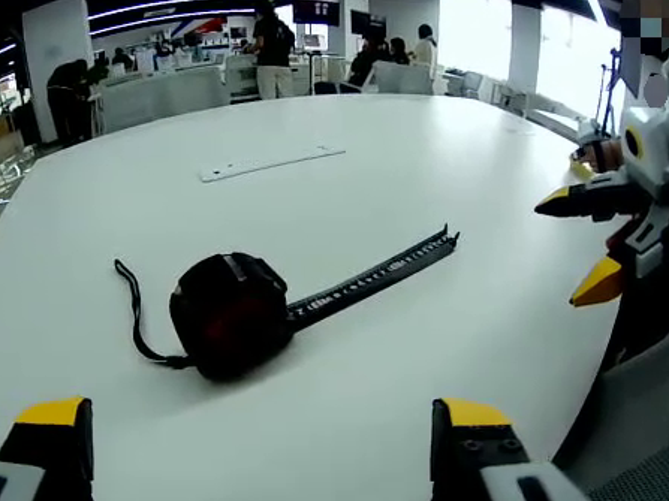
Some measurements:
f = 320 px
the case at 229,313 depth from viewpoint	195 mm.
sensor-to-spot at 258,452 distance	178 mm.
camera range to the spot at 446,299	314 mm.
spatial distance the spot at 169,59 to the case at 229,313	5597 mm.
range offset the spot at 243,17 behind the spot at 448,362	4917 mm.
